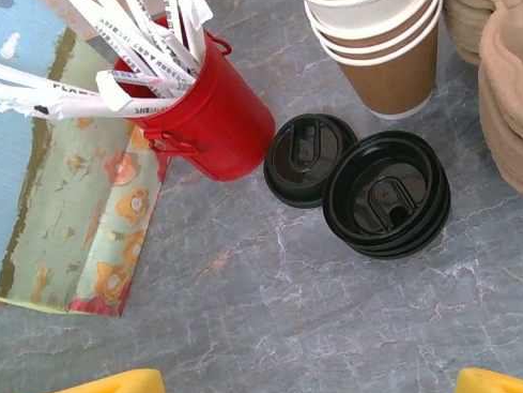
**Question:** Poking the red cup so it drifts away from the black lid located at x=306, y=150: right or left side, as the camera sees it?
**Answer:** right

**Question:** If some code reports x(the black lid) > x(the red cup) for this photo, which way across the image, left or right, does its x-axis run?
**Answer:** right

